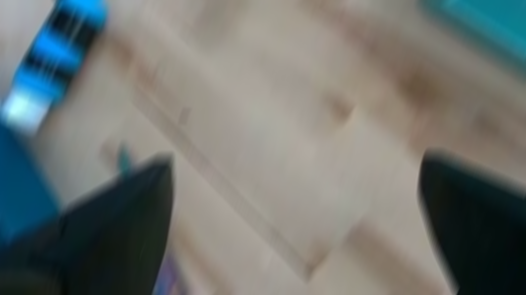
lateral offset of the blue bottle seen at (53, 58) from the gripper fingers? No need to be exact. 153 mm to the left, roughly.
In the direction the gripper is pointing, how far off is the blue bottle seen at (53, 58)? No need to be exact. 195 mm along the approach axis.
